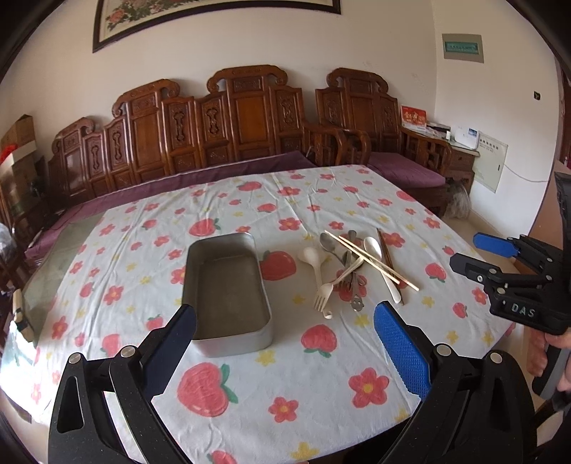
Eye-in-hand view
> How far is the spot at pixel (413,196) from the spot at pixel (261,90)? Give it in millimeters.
1129
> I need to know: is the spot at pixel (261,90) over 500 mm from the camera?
Yes.
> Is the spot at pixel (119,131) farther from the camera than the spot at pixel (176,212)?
Yes.
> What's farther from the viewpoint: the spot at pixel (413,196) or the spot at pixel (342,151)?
spot at pixel (413,196)
